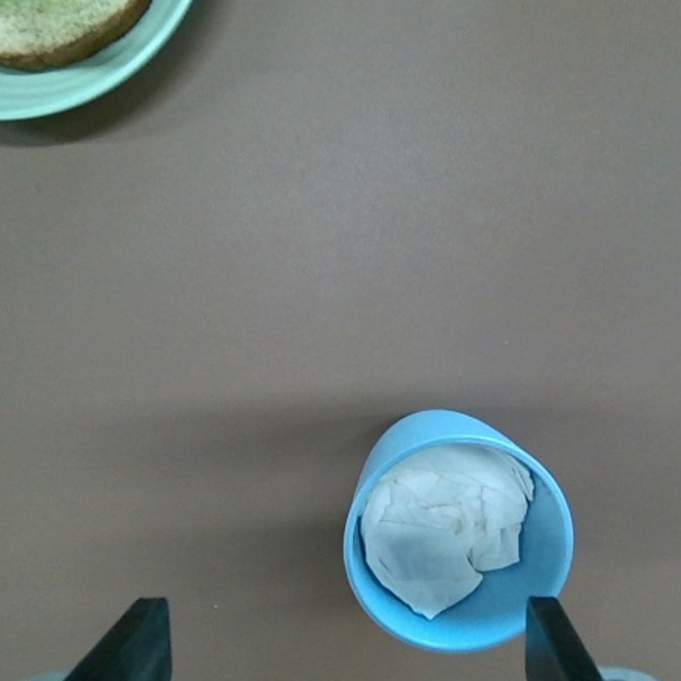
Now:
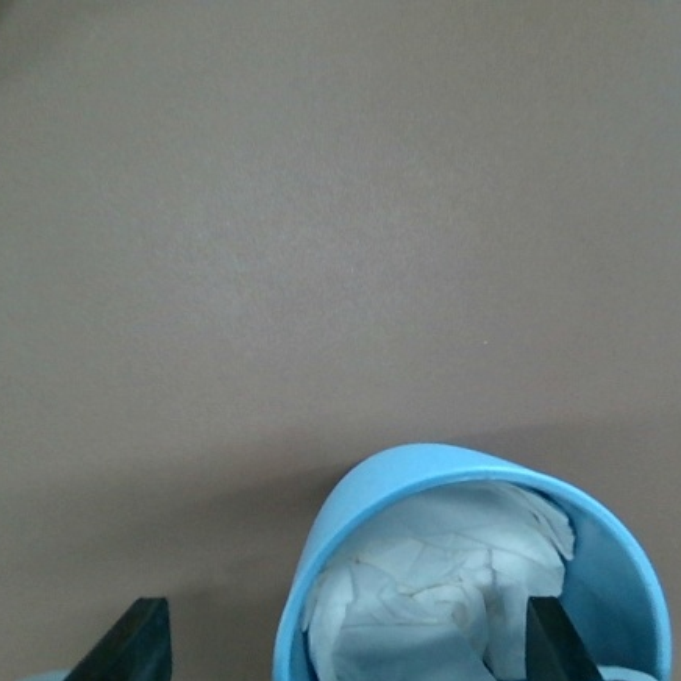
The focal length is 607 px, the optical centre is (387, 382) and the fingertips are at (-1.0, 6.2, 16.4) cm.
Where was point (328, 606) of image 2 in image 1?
[374, 505]
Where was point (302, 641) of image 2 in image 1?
[357, 522]
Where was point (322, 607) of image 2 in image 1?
[371, 504]
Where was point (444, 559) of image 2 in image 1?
[451, 489]
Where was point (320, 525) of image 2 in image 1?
[374, 457]
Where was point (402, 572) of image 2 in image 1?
[423, 492]
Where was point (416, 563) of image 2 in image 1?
[432, 488]
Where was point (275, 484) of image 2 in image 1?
[339, 422]
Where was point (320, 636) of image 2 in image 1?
[368, 522]
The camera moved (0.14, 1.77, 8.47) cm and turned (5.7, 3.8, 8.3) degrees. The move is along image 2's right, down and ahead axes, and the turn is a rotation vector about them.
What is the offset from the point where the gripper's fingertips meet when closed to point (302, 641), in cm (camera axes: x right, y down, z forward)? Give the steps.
In image 1: (357, 522)
Lens distortion: small
With the camera's turn undone = (357, 522) rotated by (-5.7, -3.8, -8.3) degrees = (341, 594)
Parallax in y = 594 - 641 = -47 px
Pixels from centre = 594 - 382 = 212 px
Depth = (focal length * move down - pixels from centre * move ahead) / parallax = (607 * 1.77 - 212 * 8.47) / (-47) = (1074.39 - 1795.64) / (-47) = -721.25 / (-47) = 15.3 cm
Right of the camera = (x - centre x) * depth / focal length = (302 - 387) * 15.3 / 607 = -2.1 cm
Down from the camera = (y - centre y) * depth / focal length = (641 - 382) * 15.3 / 607 = 6.5 cm
From the fingertips = (right, down, depth) - fingertips = (-2.1, 6.5, 15.3) - (-1.0, 6.2, 16.4) = (-1.1, 0.3, -1.1) cm
Between the fingers? yes
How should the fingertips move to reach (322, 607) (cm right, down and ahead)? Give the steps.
In image 1: (371, 504)
Lens distortion: small
With the camera's turn undone = (371, 504) rotated by (-5.7, -3.8, -8.3) degrees = (353, 573)
Parallax in y = 573 - 607 = -34 px
Pixels from centre = 573 - 382 = 191 px
Depth = (focal length * move down - pixels from centre * move ahead) / parallax = (607 * 1.77 - 191 * 8.47) / (-34) = (1074.39 - 1617.77) / (-34) = -543.38 / (-34) = 16.0 cm
Right of the camera = (x - centre x) * depth / focal length = (322 - 387) * 16.0 / 607 = -1.7 cm
Down from the camera = (y - centre y) * depth / focal length = (607 - 382) * 16.0 / 607 = 5.9 cm
From the fingertips = (right, down, depth) - fingertips = (-1.7, 5.9, 16.0) - (-1.0, 6.2, 16.4) = (-0.7, -0.3, -0.4) cm
Between the fingers? yes
